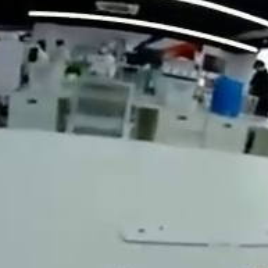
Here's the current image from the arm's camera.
Compared with the point at <217, 210>, the blue bin at <228, 95> is farther from the lens by 2.10 meters.
The distance from the point at <70, 104> to the blue bin at <228, 95> is 1.41 meters.
Of the point at <245, 135> and the point at <185, 175>, the more remote from the camera is the point at <245, 135>.
